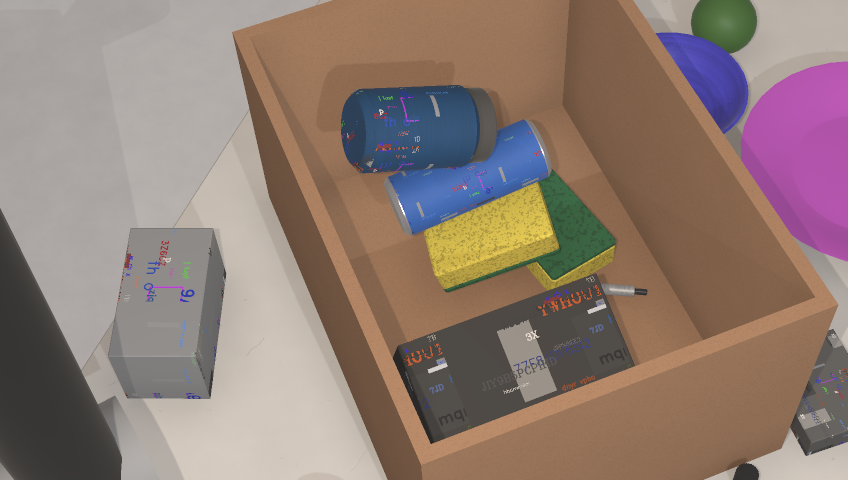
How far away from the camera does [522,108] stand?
1.291m

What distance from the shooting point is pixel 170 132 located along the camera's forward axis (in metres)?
2.194

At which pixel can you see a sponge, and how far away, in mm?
[492, 239], 1167 mm

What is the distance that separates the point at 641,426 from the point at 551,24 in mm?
406

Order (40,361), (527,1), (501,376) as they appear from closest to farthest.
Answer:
(40,361)
(501,376)
(527,1)

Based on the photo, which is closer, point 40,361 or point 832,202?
point 40,361

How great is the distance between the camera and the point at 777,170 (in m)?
1.251

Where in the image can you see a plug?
(622, 290)

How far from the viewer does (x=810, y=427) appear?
1.090m

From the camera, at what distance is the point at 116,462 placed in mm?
851

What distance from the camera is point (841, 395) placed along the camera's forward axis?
1.105 metres

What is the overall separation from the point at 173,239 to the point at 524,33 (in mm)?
350

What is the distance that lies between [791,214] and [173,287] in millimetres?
536

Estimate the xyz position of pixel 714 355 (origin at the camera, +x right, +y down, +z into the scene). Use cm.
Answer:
(19.1, 7.6, 91.4)

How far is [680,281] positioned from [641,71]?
189mm

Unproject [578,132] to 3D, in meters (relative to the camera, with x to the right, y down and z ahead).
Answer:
(0.144, -0.100, 1.292)

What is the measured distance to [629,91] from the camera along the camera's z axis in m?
1.132

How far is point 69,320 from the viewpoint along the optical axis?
2005 millimetres

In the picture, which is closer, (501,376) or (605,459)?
(605,459)
